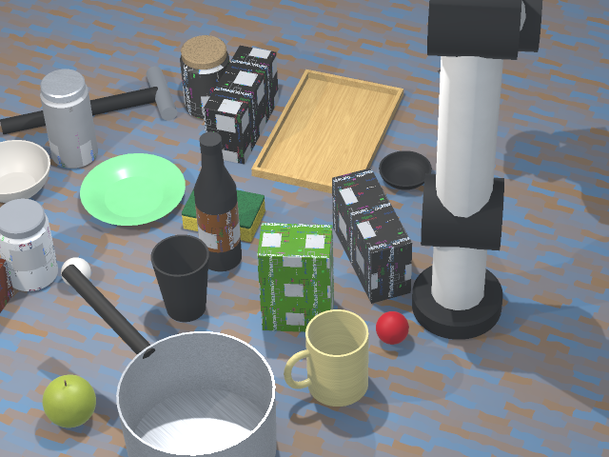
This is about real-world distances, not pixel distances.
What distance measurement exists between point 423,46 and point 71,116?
24.90 inches

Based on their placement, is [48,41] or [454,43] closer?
[454,43]

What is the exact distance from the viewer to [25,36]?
104.13 inches

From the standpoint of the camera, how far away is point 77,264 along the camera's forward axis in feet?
7.20

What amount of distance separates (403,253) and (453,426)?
25.6 cm

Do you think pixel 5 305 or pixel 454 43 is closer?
pixel 454 43

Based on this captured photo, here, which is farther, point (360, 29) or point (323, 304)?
point (360, 29)

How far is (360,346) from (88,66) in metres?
0.80

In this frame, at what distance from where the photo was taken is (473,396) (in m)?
2.06

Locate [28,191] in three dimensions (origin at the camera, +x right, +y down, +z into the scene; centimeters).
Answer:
(-41.5, -5.5, 230.8)

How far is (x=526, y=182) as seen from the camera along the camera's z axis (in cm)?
235.1

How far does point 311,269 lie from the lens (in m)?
2.06

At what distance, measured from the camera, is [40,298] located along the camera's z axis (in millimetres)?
2207

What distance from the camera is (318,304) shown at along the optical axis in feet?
6.90

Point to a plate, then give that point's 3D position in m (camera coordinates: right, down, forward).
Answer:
[132,189], at (-0.264, -0.059, 2.358)

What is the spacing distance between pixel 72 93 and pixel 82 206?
0.17 m

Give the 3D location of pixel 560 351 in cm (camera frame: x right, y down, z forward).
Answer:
(35.2, 16.9, 210.9)

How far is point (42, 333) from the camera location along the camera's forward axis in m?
2.16
